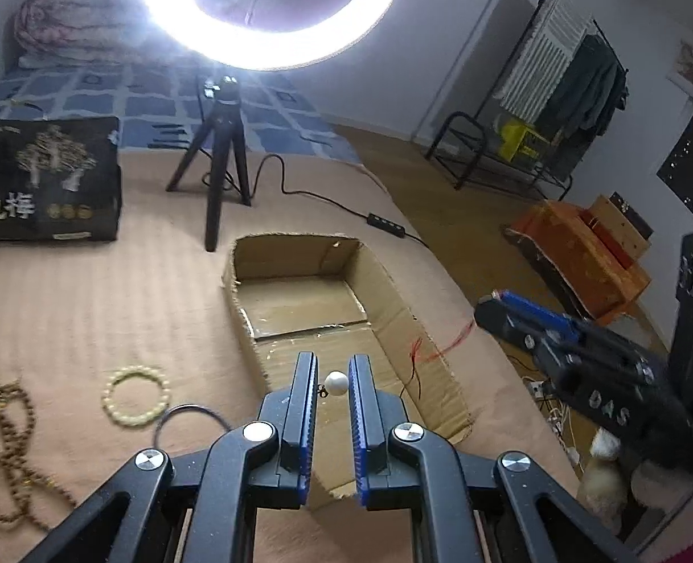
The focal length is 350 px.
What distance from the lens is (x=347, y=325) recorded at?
0.397 metres

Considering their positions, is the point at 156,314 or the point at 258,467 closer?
the point at 258,467

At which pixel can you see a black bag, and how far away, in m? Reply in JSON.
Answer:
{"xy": [36, 181], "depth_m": 0.251}

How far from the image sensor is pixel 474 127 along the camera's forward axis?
6.668 feet

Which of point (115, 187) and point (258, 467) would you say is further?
point (115, 187)

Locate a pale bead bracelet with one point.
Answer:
(136, 393)

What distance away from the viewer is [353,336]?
391 mm

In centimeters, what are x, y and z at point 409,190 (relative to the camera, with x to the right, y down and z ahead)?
(29.6, -42.3, 159.4)

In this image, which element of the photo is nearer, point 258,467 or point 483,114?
point 258,467

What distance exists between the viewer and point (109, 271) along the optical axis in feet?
1.037

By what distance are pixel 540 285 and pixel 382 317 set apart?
1.434 m

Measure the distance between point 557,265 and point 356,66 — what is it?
56.33 inches

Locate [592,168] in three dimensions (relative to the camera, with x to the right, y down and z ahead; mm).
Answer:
(1994, -890, 2213)

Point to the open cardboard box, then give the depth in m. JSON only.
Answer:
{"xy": [385, 283], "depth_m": 0.396}

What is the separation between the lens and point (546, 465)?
37.5 centimetres

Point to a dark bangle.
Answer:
[184, 417]

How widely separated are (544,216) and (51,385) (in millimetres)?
1832

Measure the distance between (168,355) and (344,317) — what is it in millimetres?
199

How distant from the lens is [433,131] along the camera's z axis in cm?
217.4

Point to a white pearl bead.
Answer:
(336, 383)

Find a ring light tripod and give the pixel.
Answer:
[221, 167]

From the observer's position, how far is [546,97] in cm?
173.0

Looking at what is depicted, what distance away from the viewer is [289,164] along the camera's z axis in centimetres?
62.3
